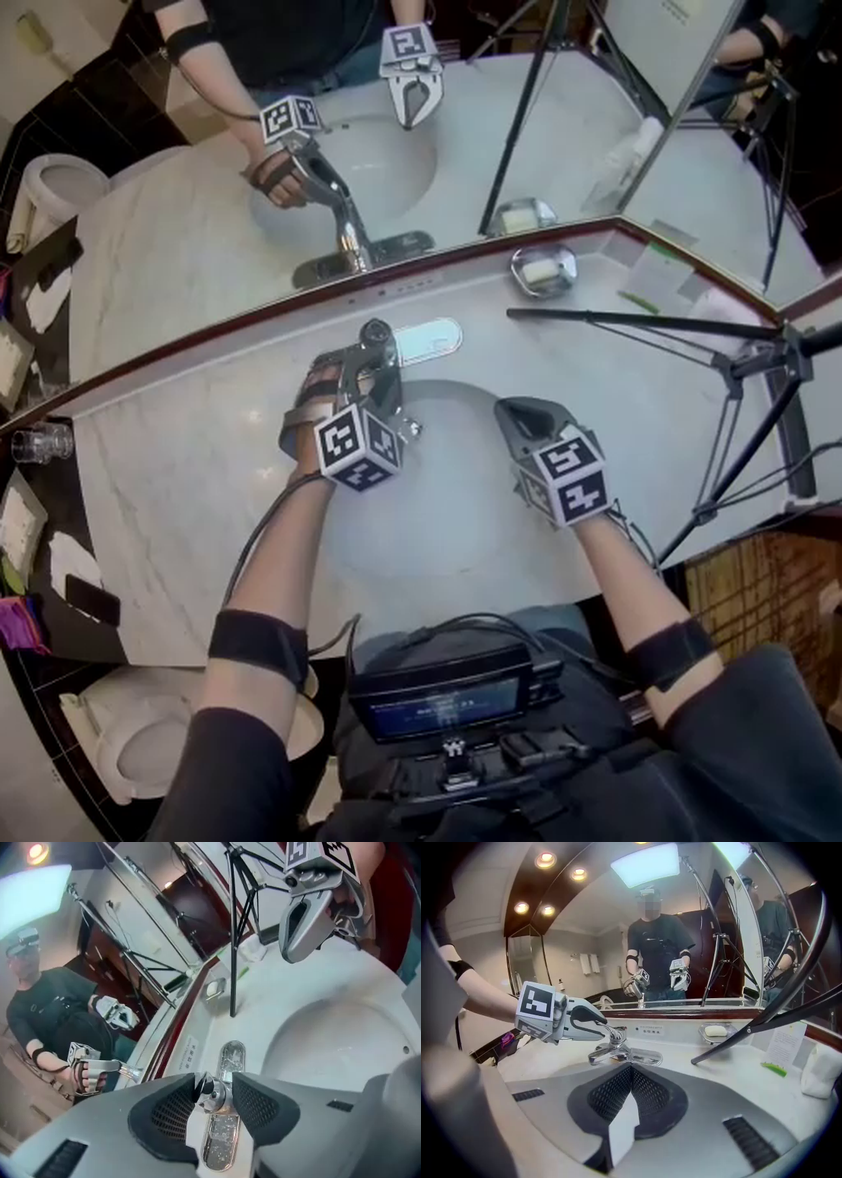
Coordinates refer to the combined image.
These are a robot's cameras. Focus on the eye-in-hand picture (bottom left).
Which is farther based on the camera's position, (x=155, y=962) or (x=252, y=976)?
(x=155, y=962)

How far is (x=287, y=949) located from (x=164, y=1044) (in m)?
0.262

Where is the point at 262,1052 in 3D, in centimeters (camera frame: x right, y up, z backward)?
(11.2, -9.0, -22.1)

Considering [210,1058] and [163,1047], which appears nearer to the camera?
[163,1047]

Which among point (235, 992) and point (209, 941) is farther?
point (209, 941)

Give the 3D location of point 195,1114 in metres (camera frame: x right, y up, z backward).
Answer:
(-0.034, -0.224, -0.191)

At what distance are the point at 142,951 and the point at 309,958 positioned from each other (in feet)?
3.269

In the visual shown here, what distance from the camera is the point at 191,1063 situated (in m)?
0.262

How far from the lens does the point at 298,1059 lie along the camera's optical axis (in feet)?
0.571

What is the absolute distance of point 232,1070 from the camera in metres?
0.225

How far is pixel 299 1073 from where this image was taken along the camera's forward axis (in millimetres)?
157

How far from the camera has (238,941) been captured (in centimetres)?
27.0

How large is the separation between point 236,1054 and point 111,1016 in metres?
0.503

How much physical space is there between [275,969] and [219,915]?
0.522 metres

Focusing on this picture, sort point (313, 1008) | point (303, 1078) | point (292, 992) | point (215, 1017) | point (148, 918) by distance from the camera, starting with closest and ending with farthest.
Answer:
point (303, 1078)
point (313, 1008)
point (292, 992)
point (215, 1017)
point (148, 918)

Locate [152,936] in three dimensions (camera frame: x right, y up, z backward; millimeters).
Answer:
(-401, 513, -681)

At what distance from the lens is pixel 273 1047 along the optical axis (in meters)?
0.219

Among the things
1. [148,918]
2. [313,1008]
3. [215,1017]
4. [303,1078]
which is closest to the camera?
[303,1078]

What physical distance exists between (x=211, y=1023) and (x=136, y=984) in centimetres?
53.9

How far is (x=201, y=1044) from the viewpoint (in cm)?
31.4

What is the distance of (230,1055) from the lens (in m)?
0.255

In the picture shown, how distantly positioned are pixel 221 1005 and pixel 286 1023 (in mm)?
245

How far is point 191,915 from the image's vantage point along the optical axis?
23.60 inches
